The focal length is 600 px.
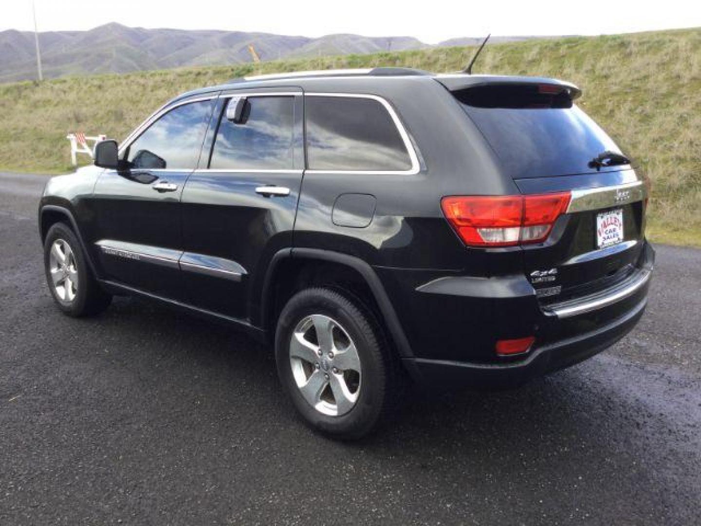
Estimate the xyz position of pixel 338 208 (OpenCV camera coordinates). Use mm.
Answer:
(-57, -261, 2859)

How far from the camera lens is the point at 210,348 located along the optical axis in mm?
4219

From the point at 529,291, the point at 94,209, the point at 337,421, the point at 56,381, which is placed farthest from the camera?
the point at 94,209

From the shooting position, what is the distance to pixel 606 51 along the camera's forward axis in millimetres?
18953

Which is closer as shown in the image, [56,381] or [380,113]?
[380,113]

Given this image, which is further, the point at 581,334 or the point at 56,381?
the point at 56,381

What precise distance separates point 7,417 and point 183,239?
53.7 inches

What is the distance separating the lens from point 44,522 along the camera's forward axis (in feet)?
7.98

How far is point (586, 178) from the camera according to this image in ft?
9.24

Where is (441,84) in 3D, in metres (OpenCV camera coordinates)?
(0.43, -0.84, 2.82)

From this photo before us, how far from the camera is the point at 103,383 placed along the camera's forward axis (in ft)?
12.0

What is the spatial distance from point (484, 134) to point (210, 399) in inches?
83.3

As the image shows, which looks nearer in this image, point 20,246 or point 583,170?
point 583,170

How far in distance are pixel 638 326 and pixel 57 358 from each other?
4.24 meters

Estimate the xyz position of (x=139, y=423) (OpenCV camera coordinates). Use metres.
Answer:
(-1.12, 0.86, 3.19)

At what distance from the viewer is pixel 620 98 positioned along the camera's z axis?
15.9 meters

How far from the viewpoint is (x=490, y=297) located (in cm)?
247

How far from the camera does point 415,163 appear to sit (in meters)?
2.71

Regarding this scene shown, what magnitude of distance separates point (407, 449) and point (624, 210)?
162 centimetres

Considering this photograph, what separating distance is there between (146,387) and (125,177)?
59.4 inches

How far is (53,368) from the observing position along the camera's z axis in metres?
3.88

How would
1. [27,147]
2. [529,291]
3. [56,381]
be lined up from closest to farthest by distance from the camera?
[529,291]
[56,381]
[27,147]

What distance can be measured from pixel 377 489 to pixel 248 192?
1672mm
